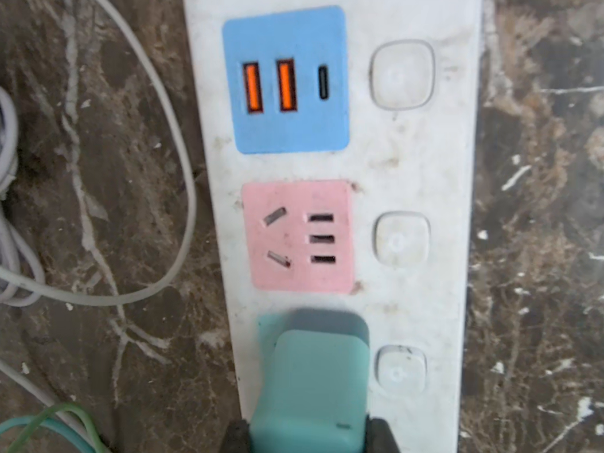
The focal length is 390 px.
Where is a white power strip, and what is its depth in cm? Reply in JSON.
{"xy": [335, 28], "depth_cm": 9.6}
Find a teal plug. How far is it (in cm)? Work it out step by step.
Position in the image: (293, 427)
Edges: (252, 445), (363, 450)
Apparent span = √((363 - 252)² + (450 - 445)²) = 111 px
Physical span ≈ 2.3 cm
Depth = focal length · physical span / apparent span = 390 · 2.3 / 111 = 8.1 cm
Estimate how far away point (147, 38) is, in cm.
14.1
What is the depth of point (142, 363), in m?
0.190
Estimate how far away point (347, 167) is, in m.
0.106
